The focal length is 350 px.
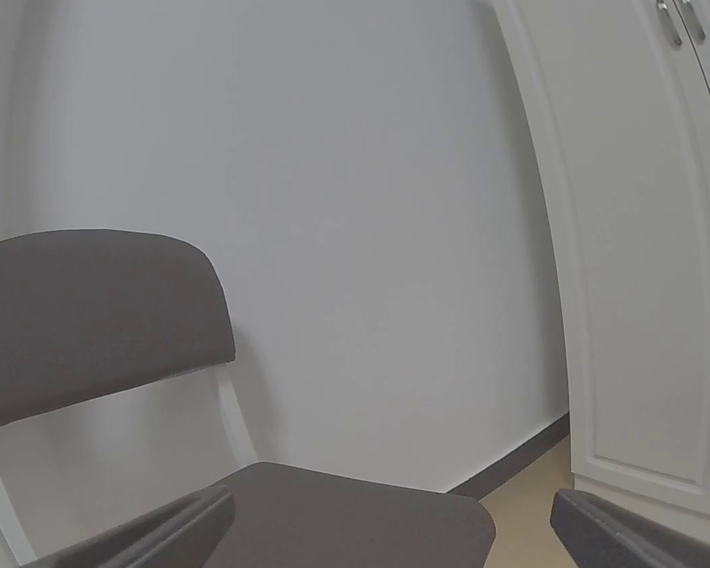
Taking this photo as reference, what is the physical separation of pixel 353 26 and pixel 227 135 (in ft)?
1.49

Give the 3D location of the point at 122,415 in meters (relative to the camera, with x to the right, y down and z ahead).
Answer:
(-0.406, 0.214, 0.518)

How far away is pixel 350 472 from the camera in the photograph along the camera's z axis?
0.69m

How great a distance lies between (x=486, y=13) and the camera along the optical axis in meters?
1.03

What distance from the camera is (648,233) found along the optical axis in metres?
0.53

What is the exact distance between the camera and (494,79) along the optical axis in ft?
3.29

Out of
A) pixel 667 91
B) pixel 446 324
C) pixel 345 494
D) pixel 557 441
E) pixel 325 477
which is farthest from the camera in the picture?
pixel 557 441

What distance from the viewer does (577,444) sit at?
70.8 centimetres

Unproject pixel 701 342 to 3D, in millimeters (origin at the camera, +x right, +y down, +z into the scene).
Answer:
(624, 89, 447)

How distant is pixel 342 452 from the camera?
2.260 ft

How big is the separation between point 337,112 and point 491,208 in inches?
19.29

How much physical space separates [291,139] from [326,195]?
0.454ft

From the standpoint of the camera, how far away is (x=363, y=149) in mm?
772

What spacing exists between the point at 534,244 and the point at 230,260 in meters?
0.87

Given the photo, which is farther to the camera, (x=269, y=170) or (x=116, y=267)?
(x=269, y=170)

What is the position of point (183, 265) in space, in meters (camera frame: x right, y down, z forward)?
(-0.244, -0.029, 0.479)

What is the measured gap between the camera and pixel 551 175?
70.3cm

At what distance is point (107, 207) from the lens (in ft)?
1.79

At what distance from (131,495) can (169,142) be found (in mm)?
640

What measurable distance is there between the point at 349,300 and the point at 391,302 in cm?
10.4

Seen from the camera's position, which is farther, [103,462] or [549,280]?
[549,280]

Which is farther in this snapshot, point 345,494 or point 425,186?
point 425,186

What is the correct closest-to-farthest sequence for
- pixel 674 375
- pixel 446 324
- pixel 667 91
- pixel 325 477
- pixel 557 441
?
pixel 325 477 < pixel 667 91 < pixel 674 375 < pixel 446 324 < pixel 557 441
